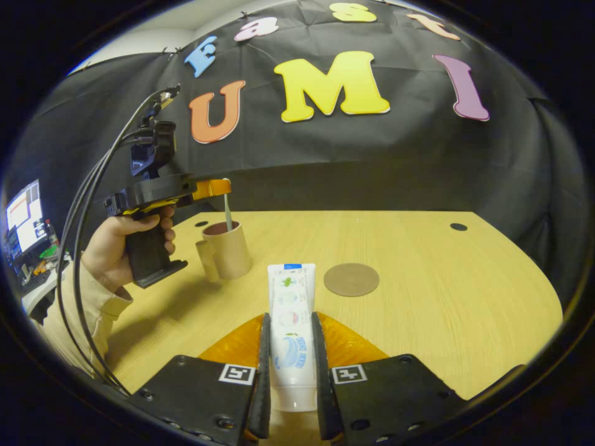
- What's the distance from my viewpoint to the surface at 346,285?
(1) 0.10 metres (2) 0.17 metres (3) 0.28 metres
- 3
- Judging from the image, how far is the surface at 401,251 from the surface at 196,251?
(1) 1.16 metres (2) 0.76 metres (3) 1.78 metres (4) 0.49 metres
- 4
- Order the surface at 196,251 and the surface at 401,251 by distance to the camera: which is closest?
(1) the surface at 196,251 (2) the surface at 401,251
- 2
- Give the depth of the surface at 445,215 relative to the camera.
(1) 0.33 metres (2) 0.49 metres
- 2
